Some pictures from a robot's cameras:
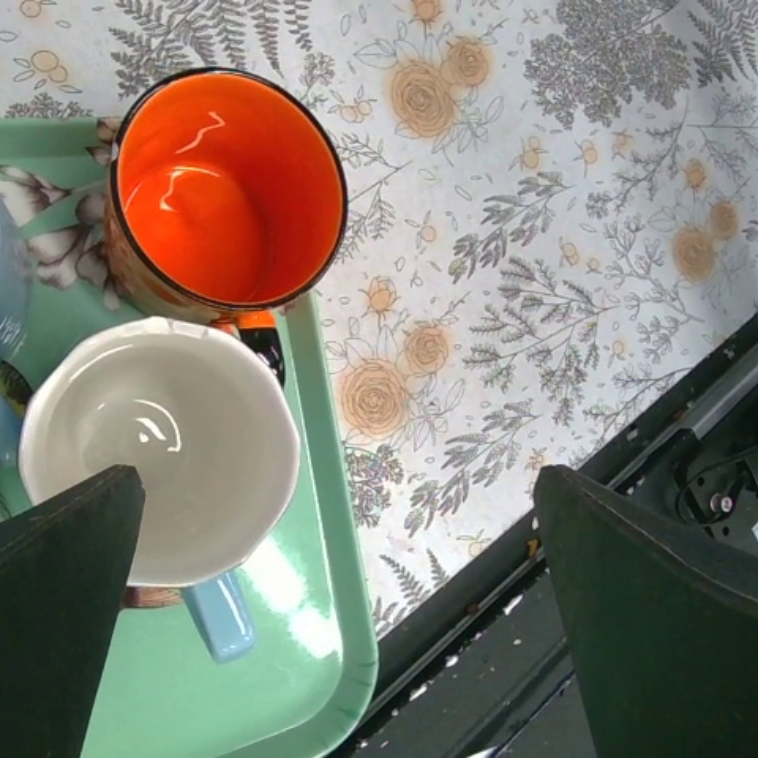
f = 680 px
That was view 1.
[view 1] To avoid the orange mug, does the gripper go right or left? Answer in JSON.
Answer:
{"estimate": "right"}
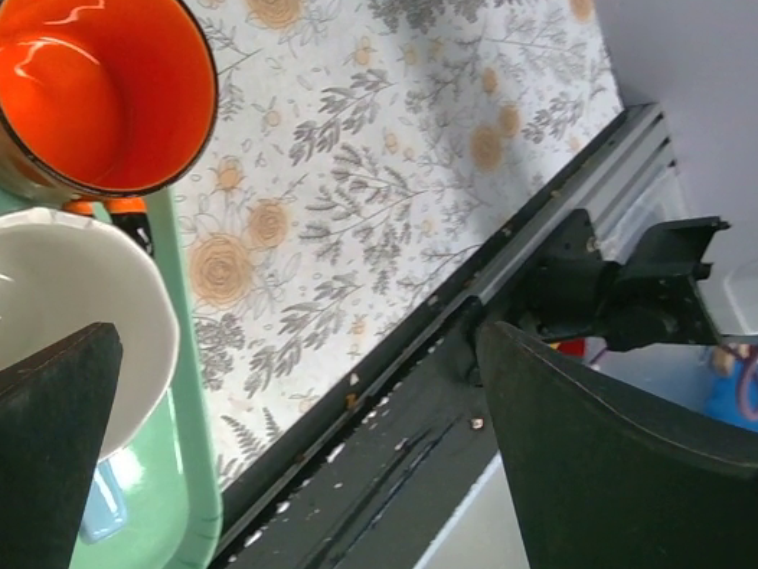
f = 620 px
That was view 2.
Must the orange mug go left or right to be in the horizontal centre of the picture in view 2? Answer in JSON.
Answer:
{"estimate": "right"}
